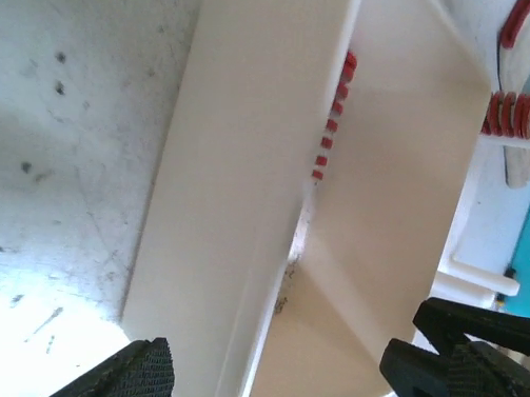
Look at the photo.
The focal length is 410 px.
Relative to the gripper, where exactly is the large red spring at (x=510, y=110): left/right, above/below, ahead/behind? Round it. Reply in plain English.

Travel 12 centimetres to the right, 2 centimetres up and 20 centimetres forward.

